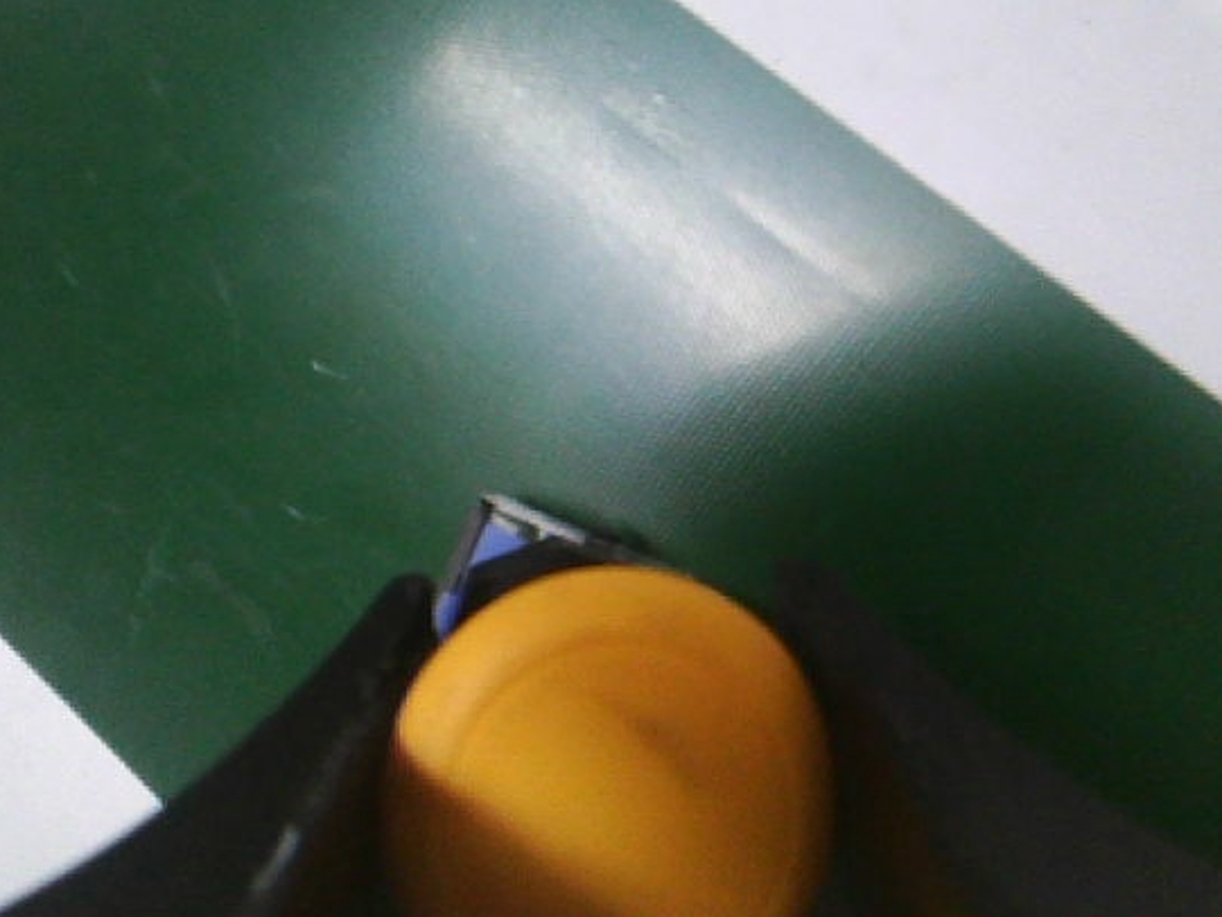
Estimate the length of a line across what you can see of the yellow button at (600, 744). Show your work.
Actual span ≈ 3.5 cm
Endpoints: (396, 744), (825, 744)
Span in the image = 825 - 396 = 429 px
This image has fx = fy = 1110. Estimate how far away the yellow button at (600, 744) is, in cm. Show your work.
Distance = focal length * actual span / span in the image = 1110 * 3.5 / 429 = 9.1 cm
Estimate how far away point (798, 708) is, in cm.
9.3
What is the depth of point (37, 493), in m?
0.185
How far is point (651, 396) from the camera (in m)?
0.166
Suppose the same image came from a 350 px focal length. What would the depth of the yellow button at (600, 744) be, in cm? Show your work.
Distance = focal length * actual span / span in the image = 350 * 3.5 / 429 = 2.9 cm
